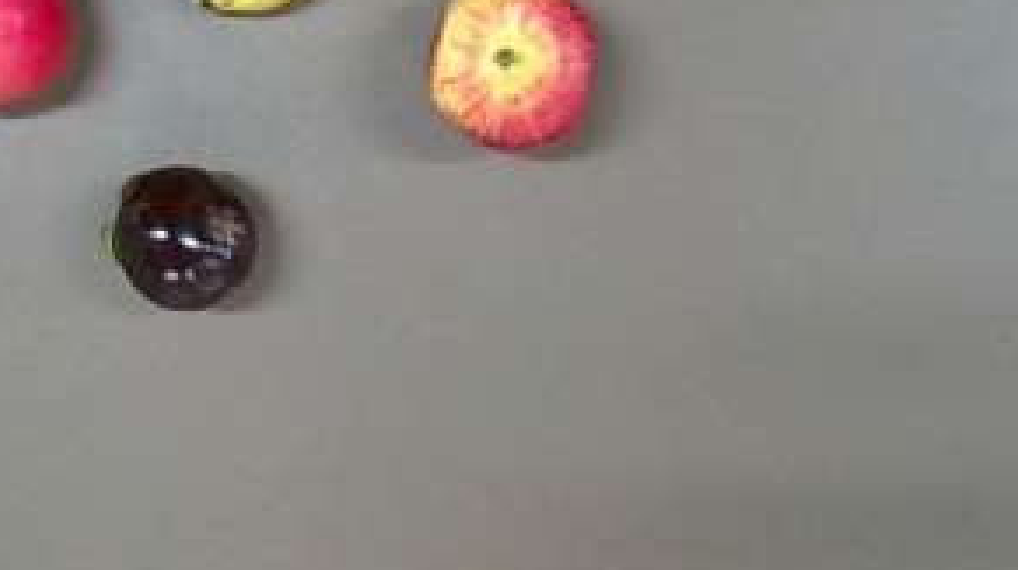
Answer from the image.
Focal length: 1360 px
State which way the small dark round fruit near column 183, row 236 must move sideways for it to be horizontally centred in the photo.
right
With the gripper camera view in mind, would the small dark round fruit near column 183, row 236 be narrower than 3 cm?
no
